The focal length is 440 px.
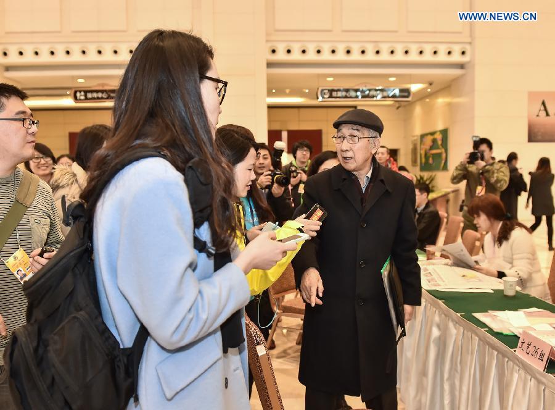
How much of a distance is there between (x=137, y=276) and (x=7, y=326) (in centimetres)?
124

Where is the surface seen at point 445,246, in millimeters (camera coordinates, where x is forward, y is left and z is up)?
(3055, -1157, -287)

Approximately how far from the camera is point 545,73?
9.45m

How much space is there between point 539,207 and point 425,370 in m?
6.79

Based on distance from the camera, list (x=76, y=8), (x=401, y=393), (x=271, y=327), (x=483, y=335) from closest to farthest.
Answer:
(x=483, y=335), (x=401, y=393), (x=271, y=327), (x=76, y=8)

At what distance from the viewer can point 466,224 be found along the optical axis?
17.2 feet

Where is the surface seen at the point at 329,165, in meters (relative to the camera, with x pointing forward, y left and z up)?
(3.23, -0.38, 0.29)

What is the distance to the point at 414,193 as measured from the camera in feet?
6.92

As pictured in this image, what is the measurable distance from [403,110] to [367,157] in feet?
43.4

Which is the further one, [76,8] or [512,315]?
[76,8]

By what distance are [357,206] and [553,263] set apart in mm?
1619

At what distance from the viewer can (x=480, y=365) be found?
1973mm

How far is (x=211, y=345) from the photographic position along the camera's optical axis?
0.92m

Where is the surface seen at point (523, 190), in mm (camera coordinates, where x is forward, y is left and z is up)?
(6863, -3812, 224)

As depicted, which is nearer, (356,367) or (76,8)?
(356,367)

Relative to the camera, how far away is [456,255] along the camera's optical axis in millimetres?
3035

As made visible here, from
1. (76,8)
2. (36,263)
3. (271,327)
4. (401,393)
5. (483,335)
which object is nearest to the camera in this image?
(36,263)

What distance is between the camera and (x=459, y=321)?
218 cm

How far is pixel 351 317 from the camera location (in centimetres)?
198

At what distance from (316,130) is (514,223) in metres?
11.5

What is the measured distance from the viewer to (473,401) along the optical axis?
2014 millimetres

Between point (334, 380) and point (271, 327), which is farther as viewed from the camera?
point (271, 327)

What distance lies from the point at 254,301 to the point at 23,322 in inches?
50.2
